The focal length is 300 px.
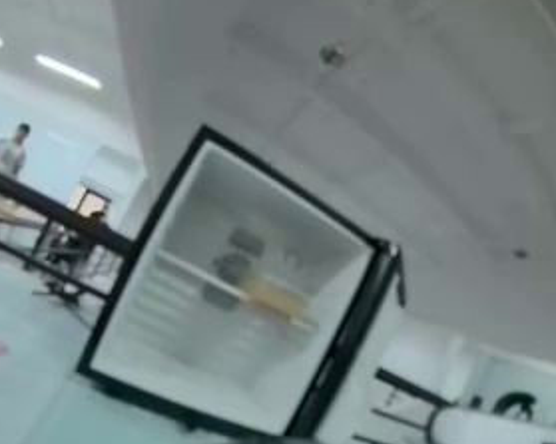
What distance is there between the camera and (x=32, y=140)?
341.6cm

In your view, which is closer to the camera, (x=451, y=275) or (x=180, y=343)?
(x=180, y=343)

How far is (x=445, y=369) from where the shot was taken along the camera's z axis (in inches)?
161.80

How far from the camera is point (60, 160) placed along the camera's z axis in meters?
3.577

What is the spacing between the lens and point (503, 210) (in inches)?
121.60

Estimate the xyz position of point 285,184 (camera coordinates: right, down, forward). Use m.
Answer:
(0.014, -0.065, 0.519)

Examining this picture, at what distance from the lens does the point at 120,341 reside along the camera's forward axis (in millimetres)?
507

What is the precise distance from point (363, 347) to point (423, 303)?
4.365 m

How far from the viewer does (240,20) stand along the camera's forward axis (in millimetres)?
2563

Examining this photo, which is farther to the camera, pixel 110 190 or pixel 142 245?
pixel 110 190

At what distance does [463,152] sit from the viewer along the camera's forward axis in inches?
110.53

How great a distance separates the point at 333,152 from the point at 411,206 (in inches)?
50.21

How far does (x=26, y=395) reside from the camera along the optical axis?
0.876 ft

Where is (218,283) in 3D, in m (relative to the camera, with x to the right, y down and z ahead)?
(-0.108, 0.109, 0.522)

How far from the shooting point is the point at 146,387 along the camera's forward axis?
0.402 m

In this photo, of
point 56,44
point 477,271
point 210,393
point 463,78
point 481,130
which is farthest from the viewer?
point 477,271

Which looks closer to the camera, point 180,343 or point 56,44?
point 180,343

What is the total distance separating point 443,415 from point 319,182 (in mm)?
4276

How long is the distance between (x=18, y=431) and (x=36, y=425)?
2.9cm

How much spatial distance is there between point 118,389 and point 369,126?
3.259 metres

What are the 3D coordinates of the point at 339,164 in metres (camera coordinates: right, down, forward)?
(0.766, -0.732, 3.791)

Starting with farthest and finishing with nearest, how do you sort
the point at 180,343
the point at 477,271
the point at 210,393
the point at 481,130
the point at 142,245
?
the point at 477,271, the point at 481,130, the point at 180,343, the point at 210,393, the point at 142,245

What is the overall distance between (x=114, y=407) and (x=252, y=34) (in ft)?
10.020
